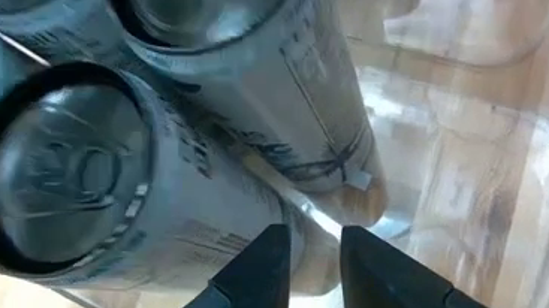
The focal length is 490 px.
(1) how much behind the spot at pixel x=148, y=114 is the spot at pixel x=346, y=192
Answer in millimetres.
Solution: 145 mm
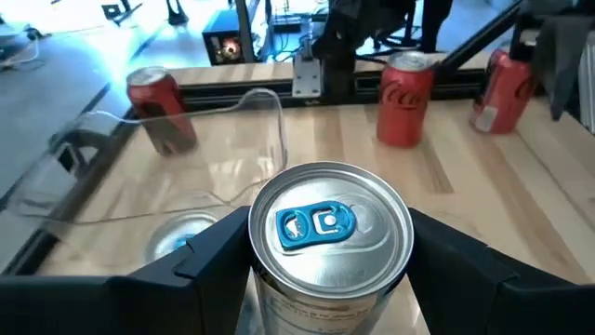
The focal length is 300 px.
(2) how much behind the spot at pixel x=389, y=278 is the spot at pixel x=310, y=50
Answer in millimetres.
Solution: 512 mm
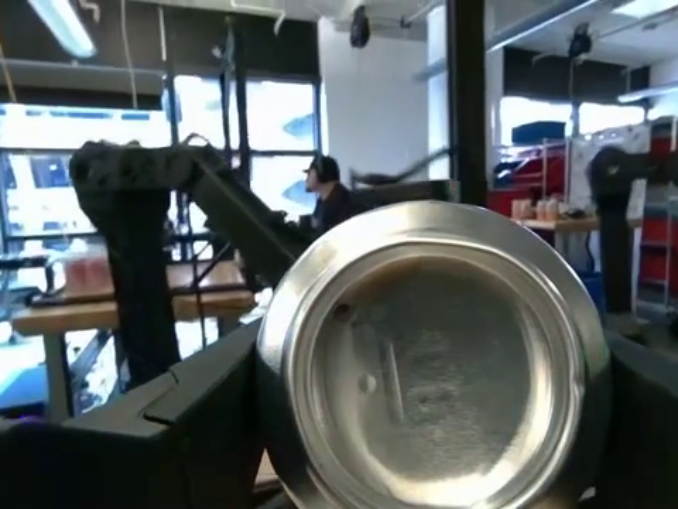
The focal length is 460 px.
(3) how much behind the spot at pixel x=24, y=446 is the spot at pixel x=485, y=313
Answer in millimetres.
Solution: 41 mm
